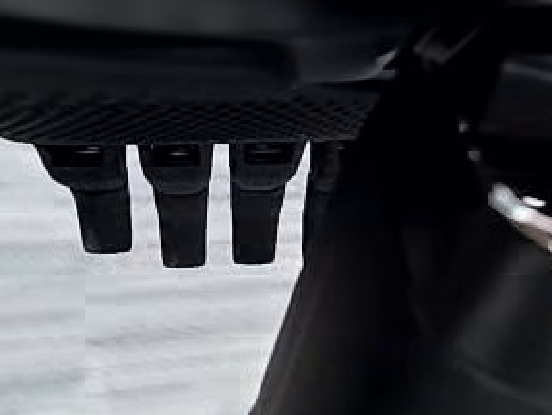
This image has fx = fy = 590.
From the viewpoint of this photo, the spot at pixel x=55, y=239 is 58.6 centimetres away.
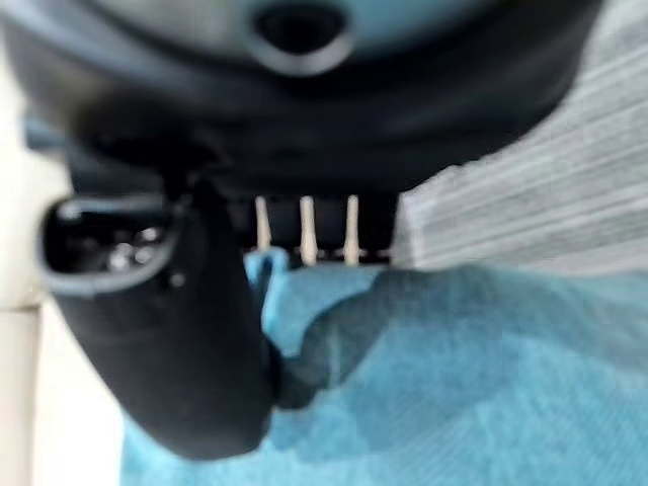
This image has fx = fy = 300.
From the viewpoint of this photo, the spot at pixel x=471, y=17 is 4.3 centimetres away.
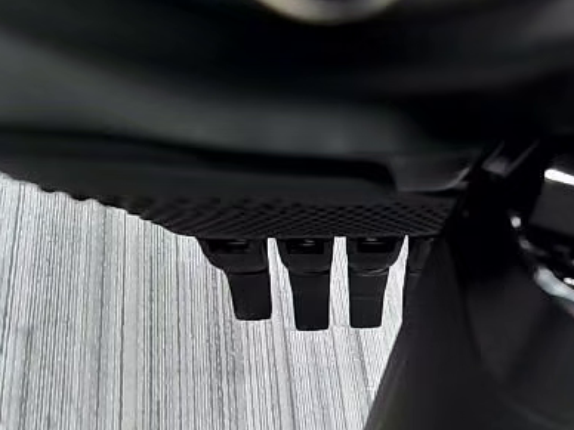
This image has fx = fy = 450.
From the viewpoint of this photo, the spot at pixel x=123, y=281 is 68.5 centimetres away.
